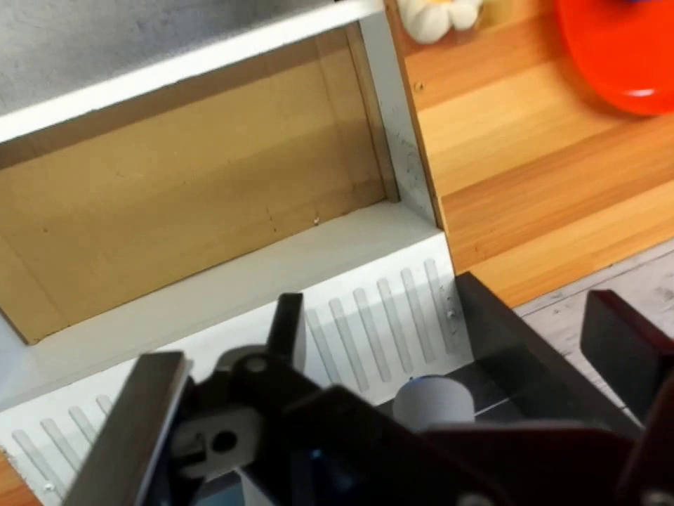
The distance from the camera to the surface at x=199, y=372 comes out to 36.5 centimeters.
The estimated depth of the surface at x=23, y=306 from the camera is 42.1 centimeters.
From the lens, the surface at x=5, y=253 is about 40.2 centimeters away.
The estimated distance from the surface at x=12, y=367 to the surface at x=17, y=158 is 15.5 centimeters.
The surface at x=12, y=367 sits 39.9 centimeters from the camera.
Looking through the camera, the surface at x=236, y=225 is about 43.8 centimeters away.
The Euclidean distance from the surface at x=199, y=372 to the surface at x=5, y=253 measures 17.9 centimeters.
